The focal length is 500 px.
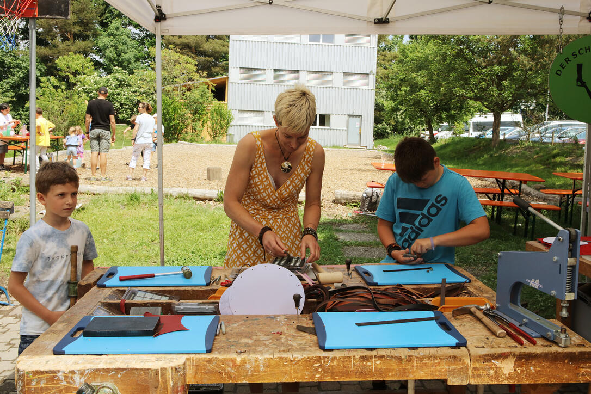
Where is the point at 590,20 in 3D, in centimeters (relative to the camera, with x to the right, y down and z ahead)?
(227, -136, 383)

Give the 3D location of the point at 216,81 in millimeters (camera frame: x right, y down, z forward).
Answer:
(-5105, -7507, 32250)

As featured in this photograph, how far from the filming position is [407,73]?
24203mm

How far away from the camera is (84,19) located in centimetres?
3709

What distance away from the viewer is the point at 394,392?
6.49 feet

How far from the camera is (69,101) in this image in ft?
85.0

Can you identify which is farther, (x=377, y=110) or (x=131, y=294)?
(x=377, y=110)

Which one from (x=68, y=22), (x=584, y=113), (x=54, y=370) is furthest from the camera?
(x=68, y=22)

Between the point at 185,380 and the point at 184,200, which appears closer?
the point at 185,380

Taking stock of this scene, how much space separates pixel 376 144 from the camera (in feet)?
113

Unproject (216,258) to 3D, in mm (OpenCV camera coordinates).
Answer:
(-912, 716, 5762)

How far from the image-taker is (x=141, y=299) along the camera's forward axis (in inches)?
81.9

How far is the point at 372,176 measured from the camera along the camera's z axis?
1431 cm

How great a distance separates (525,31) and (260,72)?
952 inches

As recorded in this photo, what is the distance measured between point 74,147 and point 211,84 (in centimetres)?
1611

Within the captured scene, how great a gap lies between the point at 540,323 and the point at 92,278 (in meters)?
1.93

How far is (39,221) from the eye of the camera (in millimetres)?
2412

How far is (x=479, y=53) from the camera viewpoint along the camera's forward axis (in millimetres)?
17484

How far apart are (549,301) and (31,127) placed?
4.74 meters

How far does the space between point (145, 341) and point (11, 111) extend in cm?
3610

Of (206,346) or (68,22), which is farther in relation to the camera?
(68,22)

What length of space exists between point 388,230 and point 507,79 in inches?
621

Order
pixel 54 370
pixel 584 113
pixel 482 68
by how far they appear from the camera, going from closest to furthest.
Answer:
pixel 54 370, pixel 584 113, pixel 482 68
